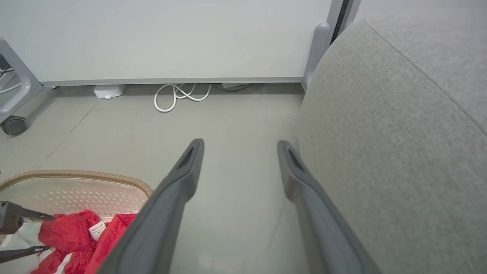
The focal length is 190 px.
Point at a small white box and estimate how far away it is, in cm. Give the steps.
Position in the image: (108, 91)
Opposite edges: (94, 92), (123, 91)
Span in the image = sqrt((123 - 94)^2 + (92 - 91)^2) = 29 px
Physical span ≈ 10.1 cm
Depth = focal length * physical span / span in the image = 190 * 10.1 / 29 = 66.2 cm
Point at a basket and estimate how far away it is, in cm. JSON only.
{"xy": [76, 179], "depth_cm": 28.9}
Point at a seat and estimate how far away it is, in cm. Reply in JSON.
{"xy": [380, 133], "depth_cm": 14.7}
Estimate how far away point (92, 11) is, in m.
0.464
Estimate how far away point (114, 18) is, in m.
0.480
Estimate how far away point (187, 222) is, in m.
0.389
